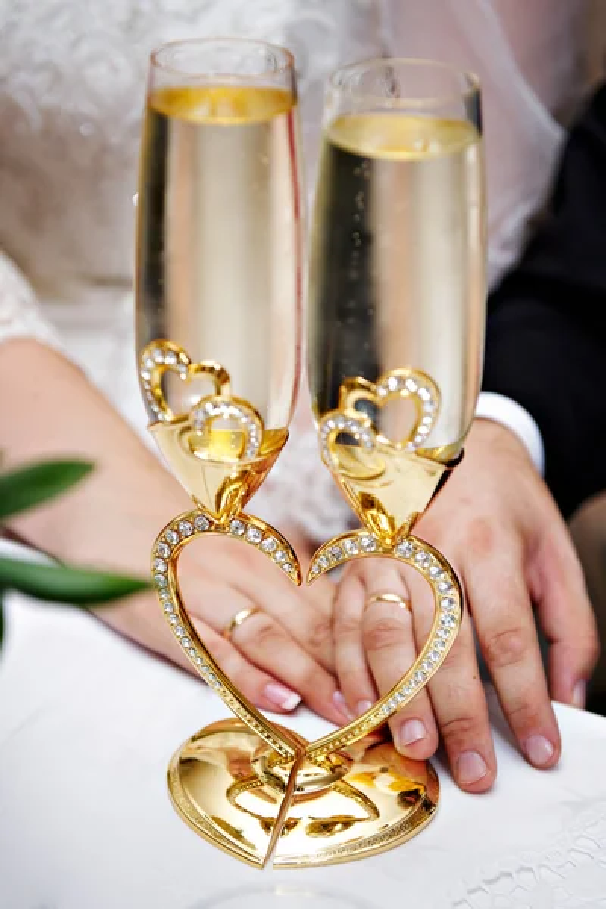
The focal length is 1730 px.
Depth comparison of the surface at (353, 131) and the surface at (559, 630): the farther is the surface at (559, 630).
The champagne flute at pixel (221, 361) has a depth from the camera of 53.9 cm.
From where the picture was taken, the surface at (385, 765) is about 63.0 cm away.
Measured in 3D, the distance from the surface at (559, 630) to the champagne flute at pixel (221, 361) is 25.0 cm.
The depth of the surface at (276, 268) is 53.1 cm.
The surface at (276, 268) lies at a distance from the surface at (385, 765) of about 20.0 cm.
